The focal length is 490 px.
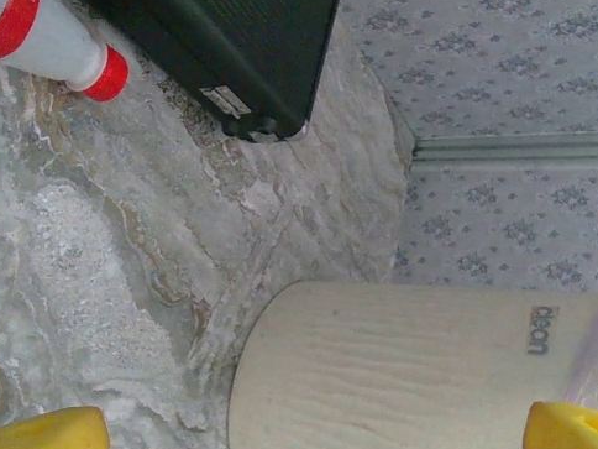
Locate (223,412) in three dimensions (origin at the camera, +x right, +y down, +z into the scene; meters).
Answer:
(-0.064, 0.158, 0.400)

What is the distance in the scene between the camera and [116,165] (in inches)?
11.91

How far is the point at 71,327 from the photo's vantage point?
0.279 metres

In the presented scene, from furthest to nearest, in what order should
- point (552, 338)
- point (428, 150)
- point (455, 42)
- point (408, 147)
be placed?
point (428, 150), point (408, 147), point (455, 42), point (552, 338)

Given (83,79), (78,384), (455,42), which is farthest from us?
(455,42)

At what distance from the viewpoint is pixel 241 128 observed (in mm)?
360

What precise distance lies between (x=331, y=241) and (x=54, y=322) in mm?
333

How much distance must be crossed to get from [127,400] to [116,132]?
0.567ft

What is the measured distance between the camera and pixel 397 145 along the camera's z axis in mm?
711

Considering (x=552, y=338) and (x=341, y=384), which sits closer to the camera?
(x=552, y=338)

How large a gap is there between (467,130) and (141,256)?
1.995 feet

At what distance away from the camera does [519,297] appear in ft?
1.196

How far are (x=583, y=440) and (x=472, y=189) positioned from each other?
775mm

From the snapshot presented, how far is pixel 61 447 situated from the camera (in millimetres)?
77

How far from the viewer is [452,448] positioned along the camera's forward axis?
0.312 m

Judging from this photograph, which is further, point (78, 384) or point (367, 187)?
point (367, 187)

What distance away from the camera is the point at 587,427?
0.074 meters

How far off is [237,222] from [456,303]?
189 millimetres

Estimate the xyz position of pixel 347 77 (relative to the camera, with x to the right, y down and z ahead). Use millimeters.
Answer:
(56, -168, 565)

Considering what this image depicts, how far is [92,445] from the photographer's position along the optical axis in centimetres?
8.6

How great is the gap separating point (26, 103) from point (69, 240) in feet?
0.249

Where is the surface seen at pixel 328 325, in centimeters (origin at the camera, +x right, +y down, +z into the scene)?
(2.5, 8.7, 41.3)

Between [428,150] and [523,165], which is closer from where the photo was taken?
[523,165]
